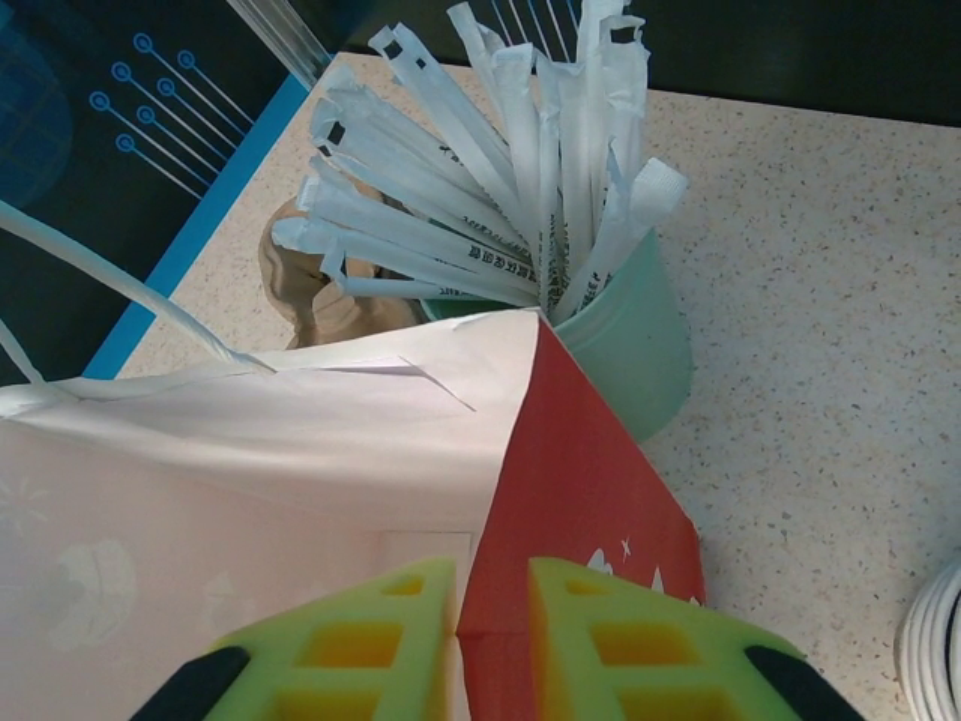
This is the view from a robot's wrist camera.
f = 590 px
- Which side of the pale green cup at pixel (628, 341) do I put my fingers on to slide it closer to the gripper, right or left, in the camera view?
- Right
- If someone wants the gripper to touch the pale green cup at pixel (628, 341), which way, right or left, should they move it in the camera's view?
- Right
